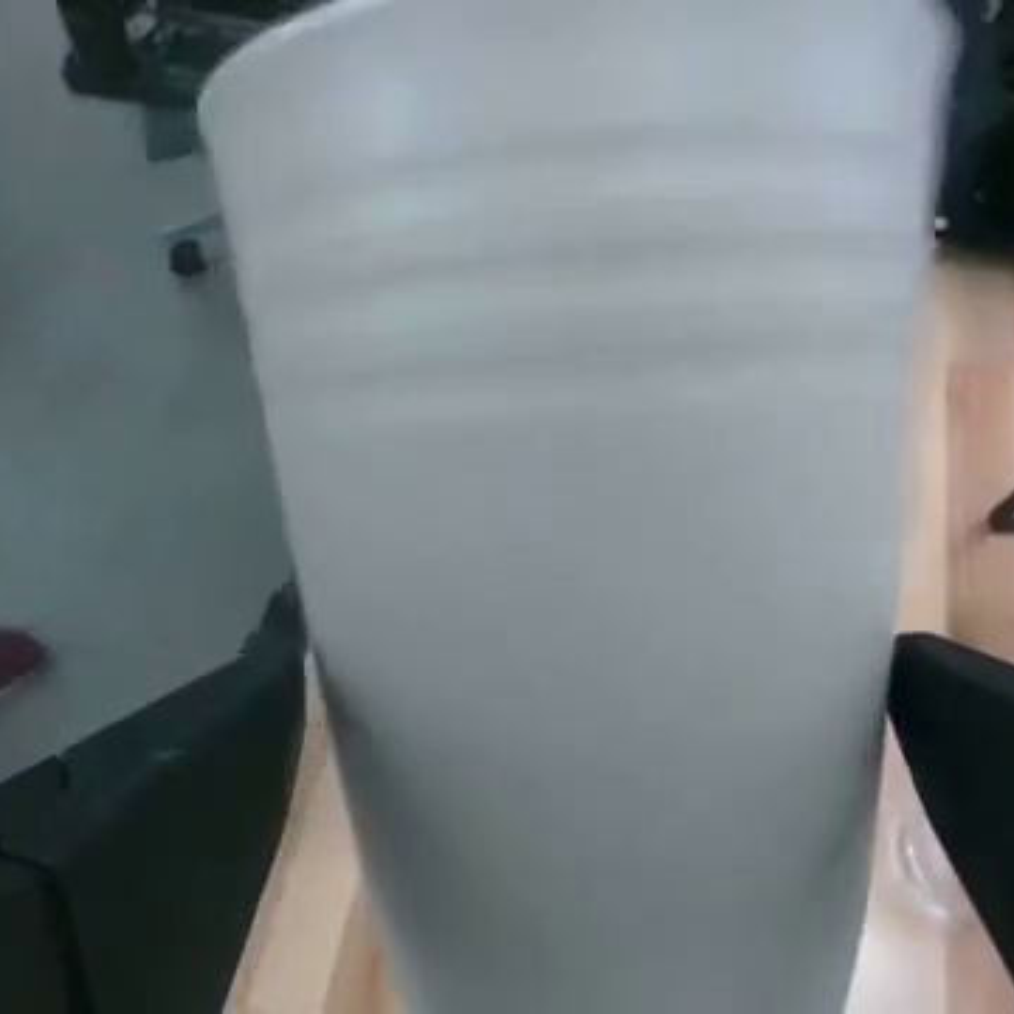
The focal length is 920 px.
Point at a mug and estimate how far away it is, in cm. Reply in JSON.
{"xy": [590, 508], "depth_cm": 8.3}
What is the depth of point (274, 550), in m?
1.402
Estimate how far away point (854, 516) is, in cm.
9.2
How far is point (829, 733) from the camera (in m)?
0.096
